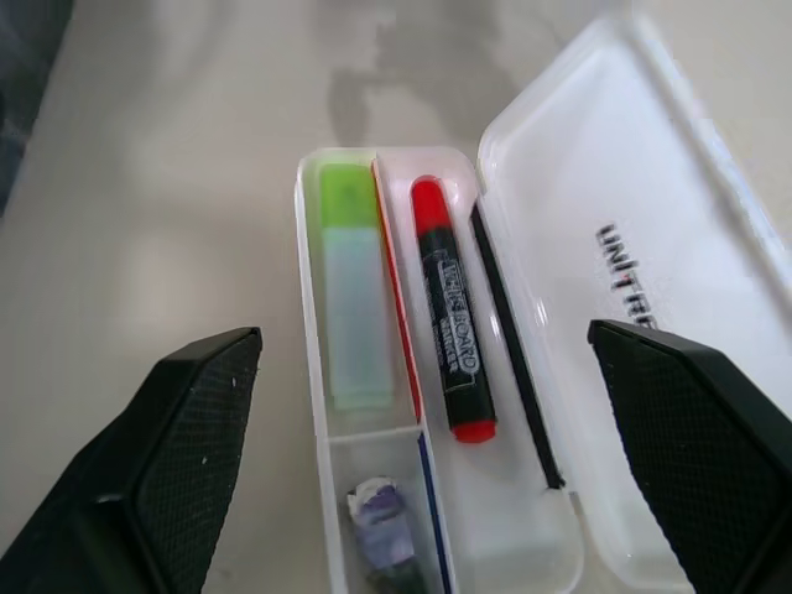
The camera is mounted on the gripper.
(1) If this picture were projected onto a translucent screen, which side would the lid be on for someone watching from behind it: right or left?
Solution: left
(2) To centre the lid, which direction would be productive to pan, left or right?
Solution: right
